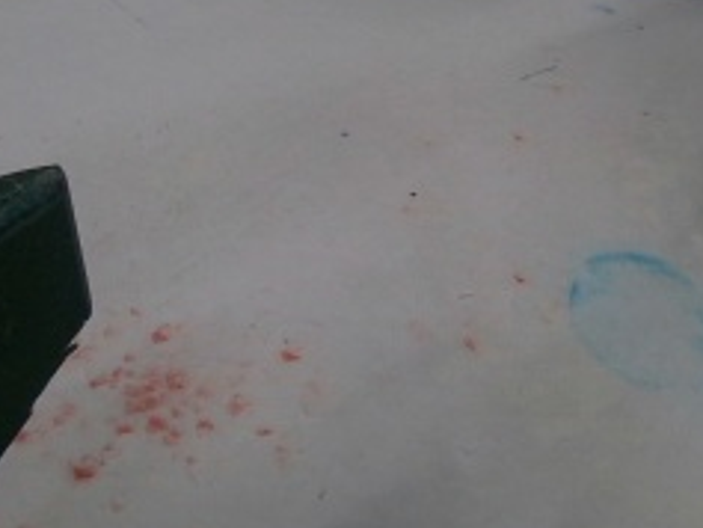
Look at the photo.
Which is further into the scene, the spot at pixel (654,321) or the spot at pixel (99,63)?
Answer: spot at pixel (99,63)
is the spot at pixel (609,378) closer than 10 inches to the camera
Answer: Yes
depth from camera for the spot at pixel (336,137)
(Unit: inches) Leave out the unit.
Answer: 9.0
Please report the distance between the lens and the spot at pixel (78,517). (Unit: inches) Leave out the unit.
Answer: 5.2
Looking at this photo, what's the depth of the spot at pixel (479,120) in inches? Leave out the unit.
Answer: 9.6
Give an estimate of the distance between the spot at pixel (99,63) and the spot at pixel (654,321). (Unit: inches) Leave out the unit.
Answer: 8.8
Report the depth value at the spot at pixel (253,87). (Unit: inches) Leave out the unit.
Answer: 9.8
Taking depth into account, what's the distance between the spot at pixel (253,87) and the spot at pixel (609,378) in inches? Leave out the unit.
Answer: 6.6
